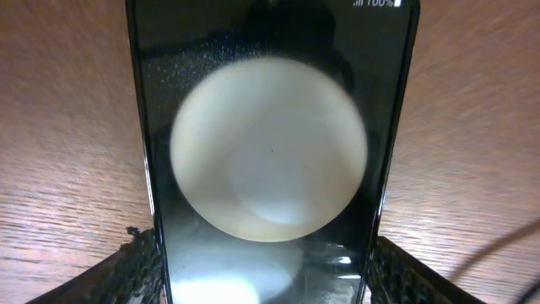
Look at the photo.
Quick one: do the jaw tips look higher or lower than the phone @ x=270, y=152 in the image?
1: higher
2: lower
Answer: 2
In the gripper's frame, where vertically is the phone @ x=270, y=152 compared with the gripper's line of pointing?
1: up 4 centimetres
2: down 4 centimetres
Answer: 1
